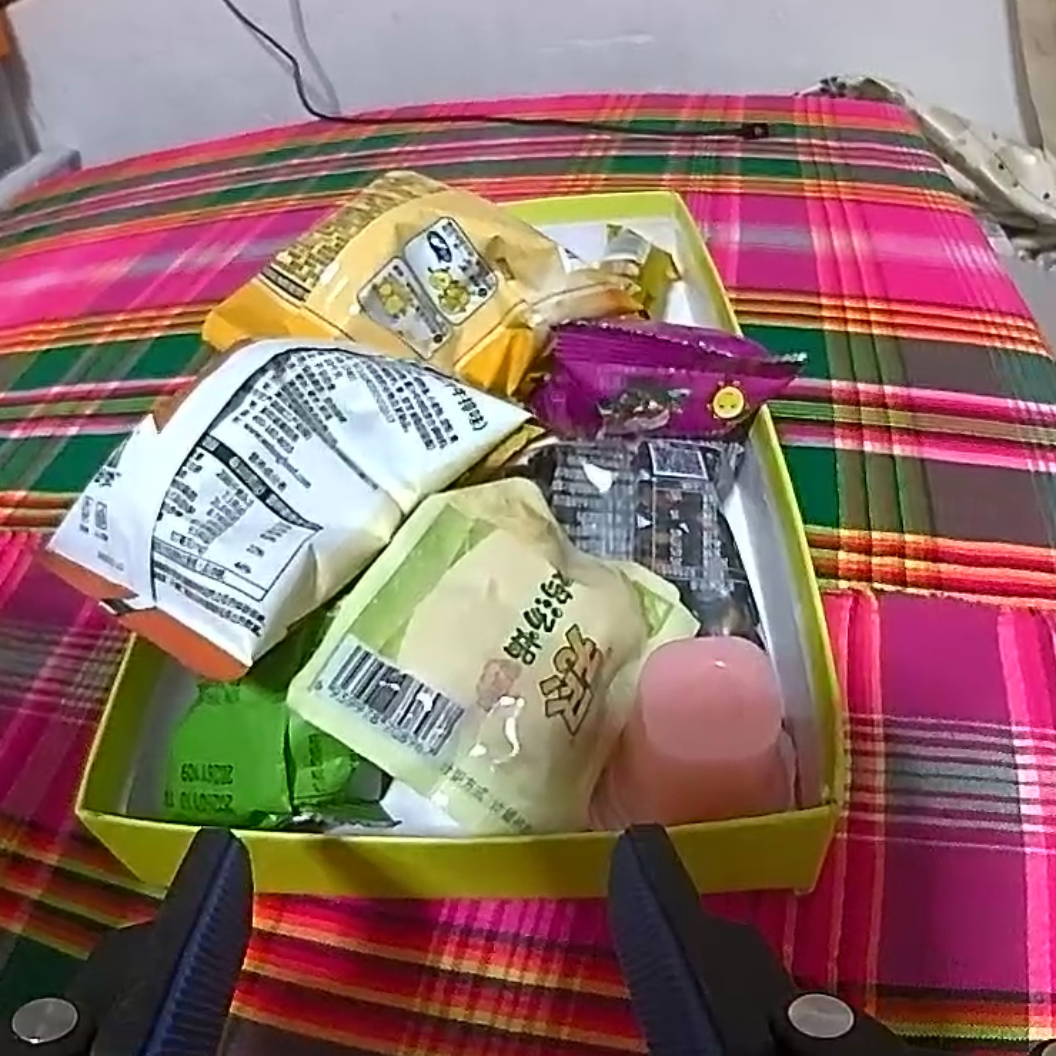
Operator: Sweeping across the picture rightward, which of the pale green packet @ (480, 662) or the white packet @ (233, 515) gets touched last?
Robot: the pale green packet
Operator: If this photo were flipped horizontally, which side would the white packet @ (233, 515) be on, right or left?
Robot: right
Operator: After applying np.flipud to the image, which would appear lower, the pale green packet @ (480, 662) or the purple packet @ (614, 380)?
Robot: the purple packet
